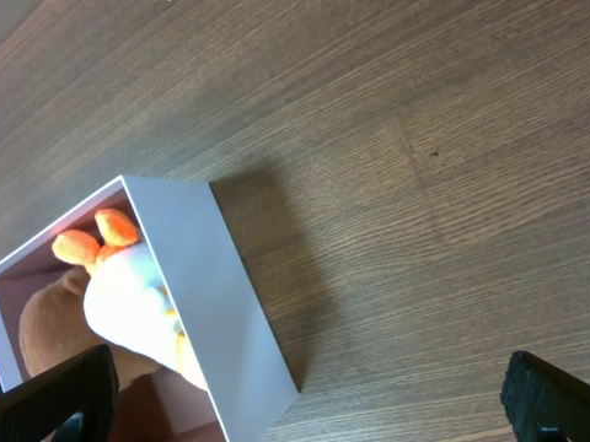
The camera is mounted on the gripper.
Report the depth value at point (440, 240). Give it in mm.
approximately 269 mm
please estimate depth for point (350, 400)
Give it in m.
approximately 0.300 m
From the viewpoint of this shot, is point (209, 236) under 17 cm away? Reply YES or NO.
NO
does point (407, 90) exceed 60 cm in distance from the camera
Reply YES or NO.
NO
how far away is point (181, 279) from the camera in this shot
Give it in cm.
approximately 26.4 cm
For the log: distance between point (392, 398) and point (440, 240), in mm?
approximately 121 mm
